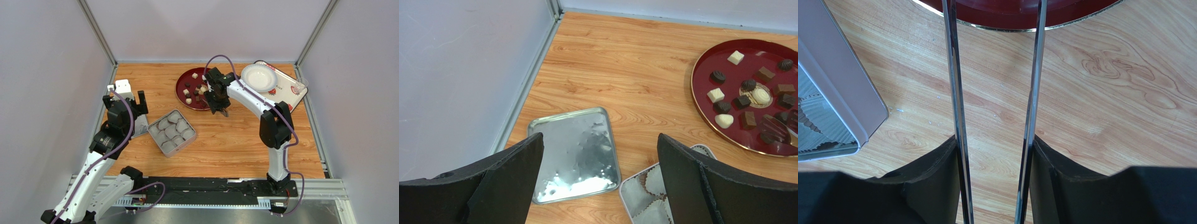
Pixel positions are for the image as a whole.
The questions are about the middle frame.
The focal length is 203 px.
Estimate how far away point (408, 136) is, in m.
0.312
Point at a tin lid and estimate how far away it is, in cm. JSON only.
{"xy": [574, 154], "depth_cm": 43.5}
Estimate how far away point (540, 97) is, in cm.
50.8
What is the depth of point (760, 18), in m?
0.539
